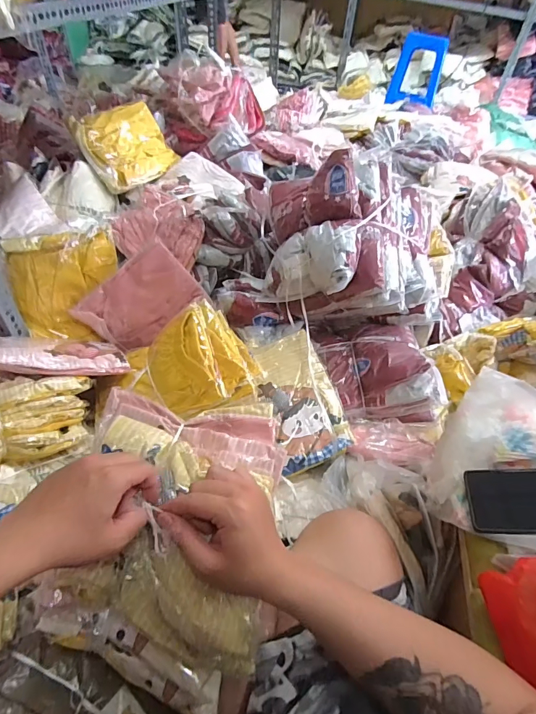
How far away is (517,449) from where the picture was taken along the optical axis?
1.716 feet

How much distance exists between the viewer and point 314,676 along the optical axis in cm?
41.8

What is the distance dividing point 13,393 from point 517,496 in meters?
0.788

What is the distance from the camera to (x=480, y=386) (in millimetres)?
577

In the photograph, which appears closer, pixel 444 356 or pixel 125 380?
pixel 125 380

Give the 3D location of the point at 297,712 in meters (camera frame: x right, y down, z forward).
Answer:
(0.029, 0.347, 0.402)

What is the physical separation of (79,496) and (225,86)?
1.317 m

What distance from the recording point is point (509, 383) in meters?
0.558

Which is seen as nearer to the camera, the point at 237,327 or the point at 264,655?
the point at 264,655

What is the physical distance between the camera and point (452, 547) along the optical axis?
577mm

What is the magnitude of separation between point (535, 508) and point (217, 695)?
0.476 m

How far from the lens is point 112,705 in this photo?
0.476m

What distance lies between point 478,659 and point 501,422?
0.957 feet

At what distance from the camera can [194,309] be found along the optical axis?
780 millimetres

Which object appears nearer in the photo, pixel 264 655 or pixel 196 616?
pixel 196 616

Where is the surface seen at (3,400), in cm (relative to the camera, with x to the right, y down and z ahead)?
(-41.5, 6.7, 64.5)

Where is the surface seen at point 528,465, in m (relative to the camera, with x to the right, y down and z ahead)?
(0.334, 0.139, 0.516)

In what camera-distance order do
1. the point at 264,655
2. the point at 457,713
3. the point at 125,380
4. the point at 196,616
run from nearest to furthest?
1. the point at 457,713
2. the point at 196,616
3. the point at 264,655
4. the point at 125,380

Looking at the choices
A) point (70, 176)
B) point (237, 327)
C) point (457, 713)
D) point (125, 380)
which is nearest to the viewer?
point (457, 713)

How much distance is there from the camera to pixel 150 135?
117.0 cm

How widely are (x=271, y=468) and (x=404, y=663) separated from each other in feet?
0.720

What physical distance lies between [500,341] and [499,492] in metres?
0.489

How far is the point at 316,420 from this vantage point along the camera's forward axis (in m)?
0.759
